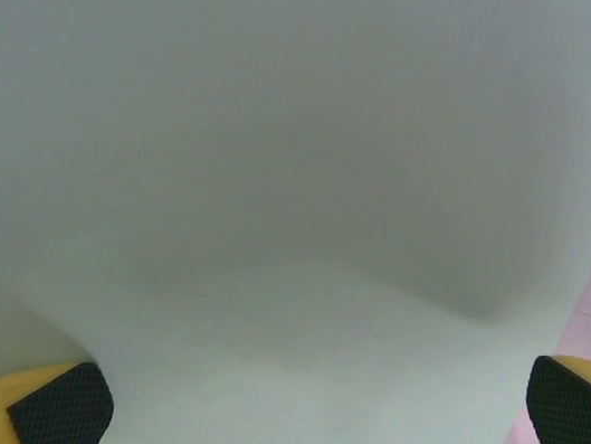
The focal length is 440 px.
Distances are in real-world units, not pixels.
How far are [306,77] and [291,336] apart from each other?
0.05 metres

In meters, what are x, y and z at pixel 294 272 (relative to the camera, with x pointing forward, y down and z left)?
(0.085, 0.010, 0.000)

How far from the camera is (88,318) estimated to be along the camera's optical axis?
0.269ft

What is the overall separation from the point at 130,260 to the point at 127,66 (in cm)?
3.3

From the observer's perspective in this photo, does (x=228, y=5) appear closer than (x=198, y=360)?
Yes

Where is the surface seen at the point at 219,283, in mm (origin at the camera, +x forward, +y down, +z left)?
(84, 12, 14)

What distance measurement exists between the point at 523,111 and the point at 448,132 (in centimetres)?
1.6

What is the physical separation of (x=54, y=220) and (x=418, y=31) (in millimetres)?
71

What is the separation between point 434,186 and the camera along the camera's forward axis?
0.278 feet

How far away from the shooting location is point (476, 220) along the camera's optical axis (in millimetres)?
89

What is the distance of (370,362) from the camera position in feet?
0.32

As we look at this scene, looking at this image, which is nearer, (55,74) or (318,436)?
(55,74)

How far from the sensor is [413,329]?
9.6cm

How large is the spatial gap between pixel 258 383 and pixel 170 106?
0.06 metres

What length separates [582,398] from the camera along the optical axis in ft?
0.24

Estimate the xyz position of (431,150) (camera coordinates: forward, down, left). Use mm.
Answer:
(82, -14, -26)

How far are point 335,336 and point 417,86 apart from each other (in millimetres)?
52

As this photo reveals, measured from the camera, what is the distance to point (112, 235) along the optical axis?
0.08 m

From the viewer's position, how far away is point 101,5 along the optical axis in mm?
66

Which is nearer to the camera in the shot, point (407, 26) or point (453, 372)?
point (407, 26)

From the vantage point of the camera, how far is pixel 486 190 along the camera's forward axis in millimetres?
87
